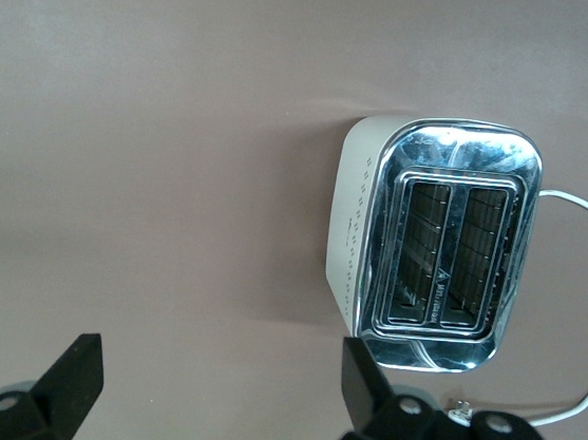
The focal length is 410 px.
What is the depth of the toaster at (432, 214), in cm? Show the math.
True span ≈ 24.2 cm
Edges: (407, 368), (448, 120)
Span in pixels = √((448 − 407)² + (368 − 120)²) = 251 px
Distance from the camera = focal length × true span ÷ span in pixels = 410 × 24.2 ÷ 251 = 39.5 cm
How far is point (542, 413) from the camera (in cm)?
61.2
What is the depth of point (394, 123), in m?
0.39
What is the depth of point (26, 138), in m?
0.53
